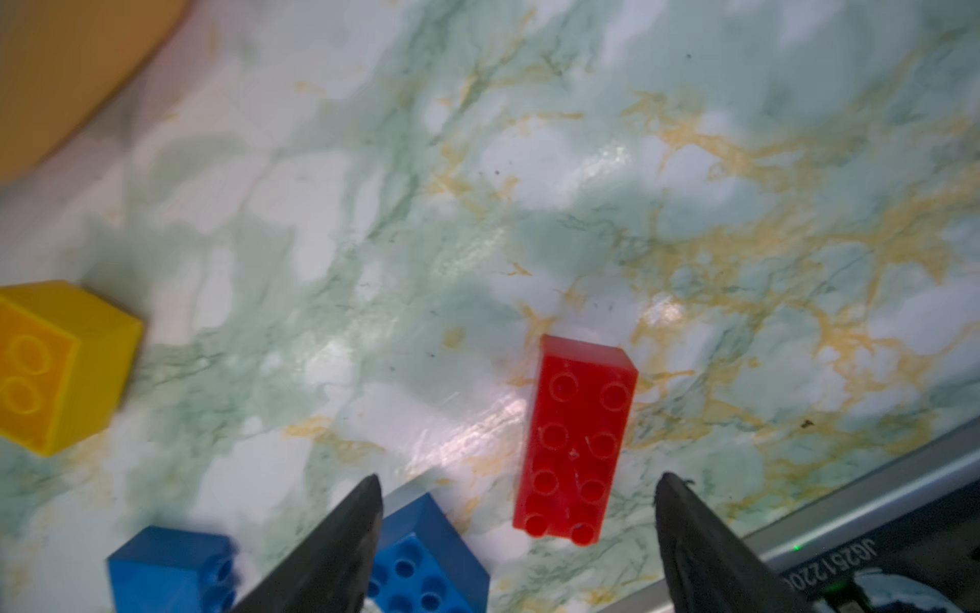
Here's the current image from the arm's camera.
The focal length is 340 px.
| the small blue studded plastic brick at pixel (430, 575) fingertip range | 66 millimeters |
| the studs-up red brick at pixel (587, 377) lateral side vs the fingertips | Right |
| forward gripper travel left to the studs-up red brick at pixel (587, 377) | 26 millimeters |
